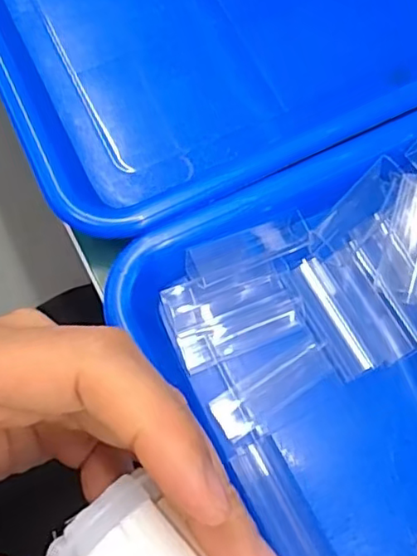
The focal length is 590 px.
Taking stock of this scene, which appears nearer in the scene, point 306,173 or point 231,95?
point 306,173

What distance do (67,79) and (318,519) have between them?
0.743 feet

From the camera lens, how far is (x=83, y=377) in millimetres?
129

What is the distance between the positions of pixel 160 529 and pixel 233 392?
0.111 metres

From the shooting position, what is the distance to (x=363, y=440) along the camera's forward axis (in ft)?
0.830

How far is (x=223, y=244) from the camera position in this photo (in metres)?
0.247

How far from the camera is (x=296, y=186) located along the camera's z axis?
25.2cm

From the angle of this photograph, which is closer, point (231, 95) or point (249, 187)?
point (249, 187)

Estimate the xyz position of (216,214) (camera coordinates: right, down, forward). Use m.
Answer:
(0.004, -0.028, 0.246)

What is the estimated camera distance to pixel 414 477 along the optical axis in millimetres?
251

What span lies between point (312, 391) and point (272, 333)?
0.029 metres

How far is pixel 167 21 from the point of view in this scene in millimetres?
298

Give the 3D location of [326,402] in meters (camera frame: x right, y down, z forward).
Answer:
(0.050, 0.051, 0.254)

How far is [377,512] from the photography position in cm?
24.7

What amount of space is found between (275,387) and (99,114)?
15.0cm

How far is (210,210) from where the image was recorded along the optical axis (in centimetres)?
24.6

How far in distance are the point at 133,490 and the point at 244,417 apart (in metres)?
0.108

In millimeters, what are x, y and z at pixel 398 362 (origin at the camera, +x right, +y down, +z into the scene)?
(82, 35, 257)

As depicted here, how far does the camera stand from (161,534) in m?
0.143

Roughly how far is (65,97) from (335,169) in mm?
133
